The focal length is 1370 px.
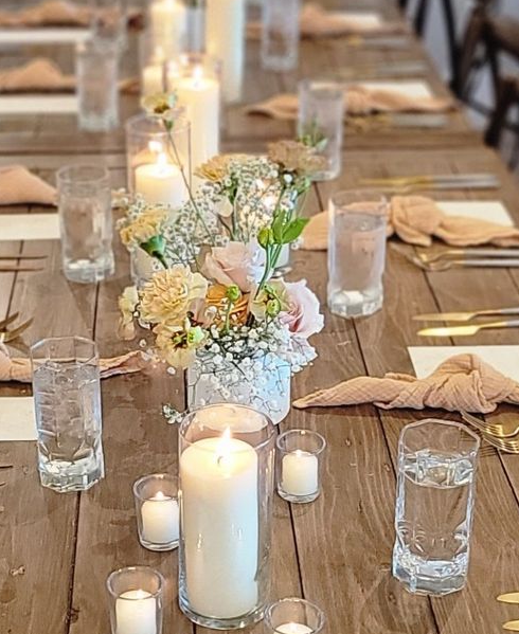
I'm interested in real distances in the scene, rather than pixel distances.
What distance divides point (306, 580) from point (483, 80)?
4.45 m

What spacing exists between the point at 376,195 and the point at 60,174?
1.53 ft

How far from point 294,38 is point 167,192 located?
4.10 ft

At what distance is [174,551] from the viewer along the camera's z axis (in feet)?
4.56

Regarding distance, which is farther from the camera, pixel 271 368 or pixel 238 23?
pixel 238 23

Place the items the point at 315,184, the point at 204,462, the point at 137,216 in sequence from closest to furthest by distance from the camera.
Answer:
the point at 204,462 → the point at 137,216 → the point at 315,184

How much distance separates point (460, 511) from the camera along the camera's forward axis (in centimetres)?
136

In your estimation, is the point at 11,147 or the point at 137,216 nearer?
the point at 137,216

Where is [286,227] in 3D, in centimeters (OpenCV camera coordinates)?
(3, -9, 144)

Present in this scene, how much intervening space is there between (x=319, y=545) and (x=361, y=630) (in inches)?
5.5

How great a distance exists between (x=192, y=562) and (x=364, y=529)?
235 mm

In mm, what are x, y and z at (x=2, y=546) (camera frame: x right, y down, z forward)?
(-262, 235, 1398)

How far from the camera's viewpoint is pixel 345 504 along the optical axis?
4.85 feet

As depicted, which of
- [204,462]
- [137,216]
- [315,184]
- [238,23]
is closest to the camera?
[204,462]

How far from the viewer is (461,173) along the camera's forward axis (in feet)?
8.15

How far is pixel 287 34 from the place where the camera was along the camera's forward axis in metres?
3.07

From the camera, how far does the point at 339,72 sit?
3.09 meters

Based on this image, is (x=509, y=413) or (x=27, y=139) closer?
(x=509, y=413)

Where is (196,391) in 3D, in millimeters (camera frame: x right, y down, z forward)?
(-70, 82, 1516)

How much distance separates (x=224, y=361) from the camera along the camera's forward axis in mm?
1429

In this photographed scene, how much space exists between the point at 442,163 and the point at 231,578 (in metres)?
1.41

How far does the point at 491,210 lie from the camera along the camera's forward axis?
231 cm

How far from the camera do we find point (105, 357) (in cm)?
177
